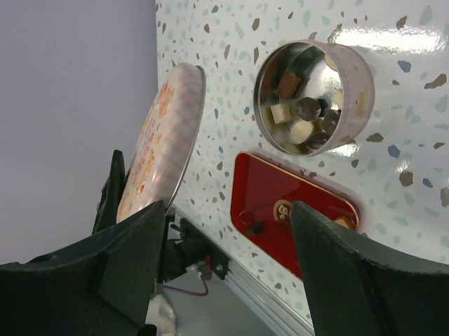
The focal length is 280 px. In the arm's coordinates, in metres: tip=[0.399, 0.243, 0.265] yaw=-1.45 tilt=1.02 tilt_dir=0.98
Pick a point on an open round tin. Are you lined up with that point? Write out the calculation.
Open round tin: at (319, 94)
Going straight down, the gripper lands at: (406, 147)
Offset right in the image ≈ -0.110 m
Offset up in the image ≈ 0.055 m
Image right, in the arm's axes = (cos(yaw), sin(yaw)) = (cos(-1.45), sin(-1.45)) = (0.121, -0.993)
Image up, in the arm's axes = (-sin(yaw), cos(yaw)) = (0.993, 0.121)
Move = offset right · image right + offset up · image up = -0.110 · (0.121, -0.993) + 0.055 · (0.993, 0.121) = (0.041, 0.116) m
Goal = tip + move = (0.399, 0.243) + (0.041, 0.116) = (0.440, 0.359) m
Length of the move = √(0.041² + 0.116²) = 0.123 m
Lined up (within 0.02 m)? 0.123 ≥ 0.02, so no
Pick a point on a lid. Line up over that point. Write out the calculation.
Lid: at (158, 136)
Going straight down, the gripper lands at: (406, 147)
Offset right in the image ≈ -0.041 m
Offset up in the image ≈ 0.034 m
Image right, in the arm's axes = (cos(yaw), sin(yaw)) = (cos(-1.45), sin(-1.45)) = (0.121, -0.993)
Image up, in the arm's axes = (-sin(yaw), cos(yaw)) = (0.993, 0.121)
Move = offset right · image right + offset up · image up = -0.041 · (0.121, -0.993) + 0.034 · (0.993, 0.121) = (0.029, 0.045) m
Goal = tip + move = (0.399, 0.243) + (0.029, 0.045) = (0.428, 0.288) m
Length of the move = √(0.029² + 0.045²) = 0.054 m
Already lined up (within 0.02 m)? 0.054 ≥ 0.02, so no
